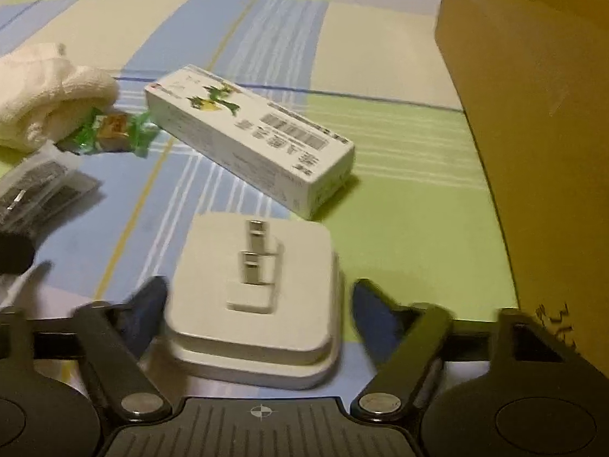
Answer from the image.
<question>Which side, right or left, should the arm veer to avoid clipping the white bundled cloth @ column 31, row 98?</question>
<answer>right</answer>
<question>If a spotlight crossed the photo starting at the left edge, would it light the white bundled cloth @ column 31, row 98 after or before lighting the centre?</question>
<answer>before</answer>
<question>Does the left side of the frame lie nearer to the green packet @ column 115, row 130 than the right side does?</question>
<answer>yes</answer>
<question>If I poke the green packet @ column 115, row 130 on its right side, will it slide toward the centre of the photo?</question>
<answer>no</answer>
